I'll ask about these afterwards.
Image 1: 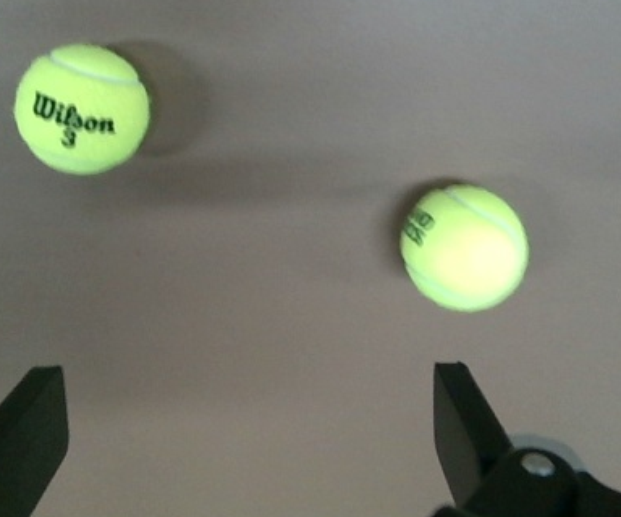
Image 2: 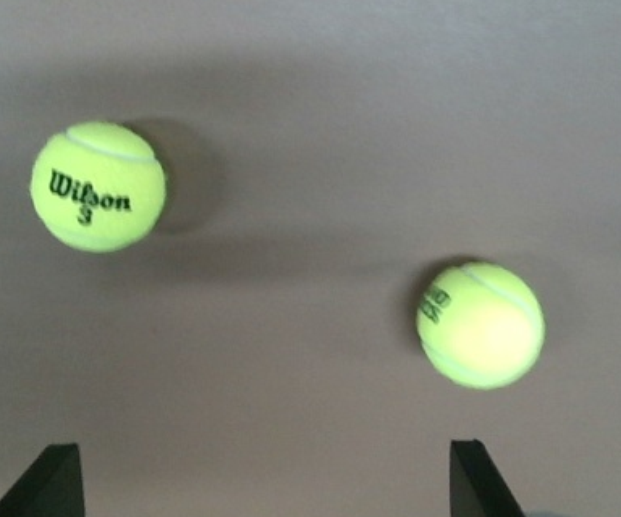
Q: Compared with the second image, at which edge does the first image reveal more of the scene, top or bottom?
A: bottom
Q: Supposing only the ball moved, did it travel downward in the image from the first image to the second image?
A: yes
